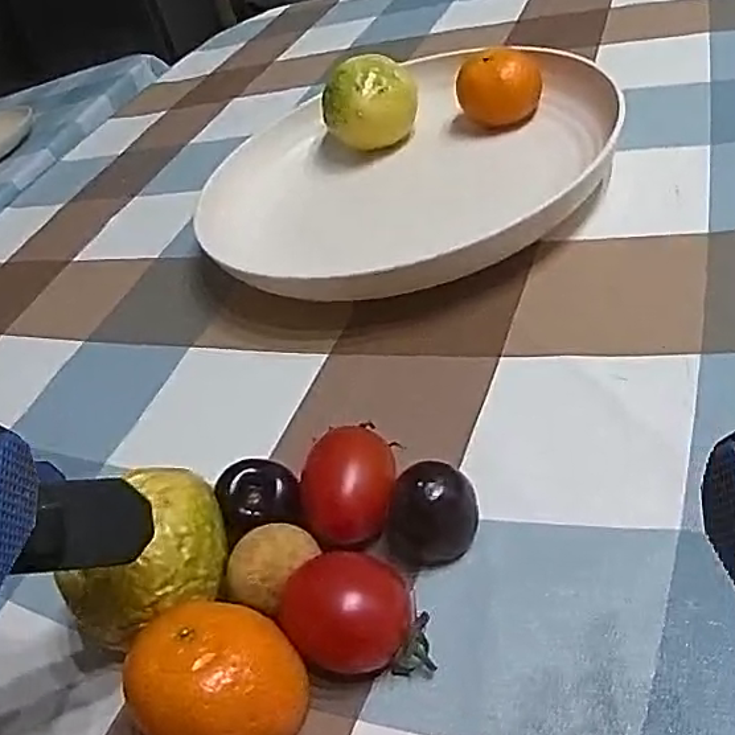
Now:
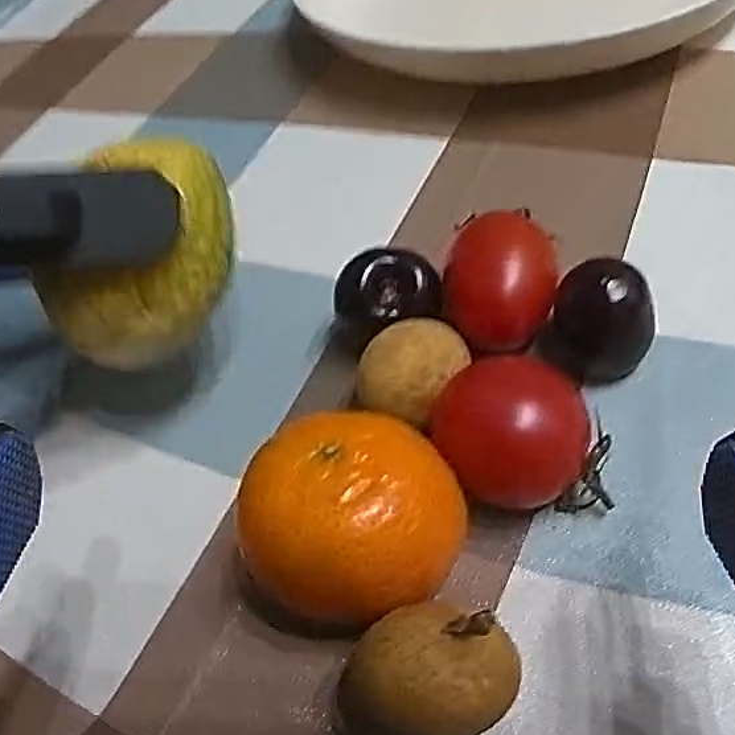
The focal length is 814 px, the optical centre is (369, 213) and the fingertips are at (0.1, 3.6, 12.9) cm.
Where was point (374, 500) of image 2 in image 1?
[216, 669]
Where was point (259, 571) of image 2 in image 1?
[143, 727]
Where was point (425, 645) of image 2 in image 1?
out of view
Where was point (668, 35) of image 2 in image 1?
[523, 234]
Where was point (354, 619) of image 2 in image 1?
out of view
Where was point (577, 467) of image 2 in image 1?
[397, 639]
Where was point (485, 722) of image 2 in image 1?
out of view
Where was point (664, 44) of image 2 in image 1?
[521, 243]
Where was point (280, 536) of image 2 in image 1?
[150, 698]
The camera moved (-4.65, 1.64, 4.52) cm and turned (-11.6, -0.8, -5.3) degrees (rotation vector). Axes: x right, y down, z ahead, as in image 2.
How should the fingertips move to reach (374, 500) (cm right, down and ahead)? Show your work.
In image 1: (216, 669)
Lens distortion: too large to triangulate
Estimated depth ≈ 15.9 cm
Right of the camera ≈ 0.1 cm
Down from the camera ≈ 5.9 cm
From the fingertips = (right, down, depth) − fingertips = (0.1, 5.9, 15.9) − (0.1, 3.6, 12.9) = (0.0, 2.3, 3.0) cm
Between the fingers? no
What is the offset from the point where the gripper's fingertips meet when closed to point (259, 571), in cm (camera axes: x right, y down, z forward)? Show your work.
In image 1: (143, 727)
Lens distortion: too large to triangulate
Estimated depth ≈ 16.3 cm
Right of the camera ≈ -2.4 cm
Down from the camera ≈ 7.8 cm
From the fingertips = (right, down, depth) − fingertips = (-2.4, 7.8, 16.3) − (0.1, 3.6, 12.9) = (-2.5, 4.2, 3.4) cm
Between the fingers? no
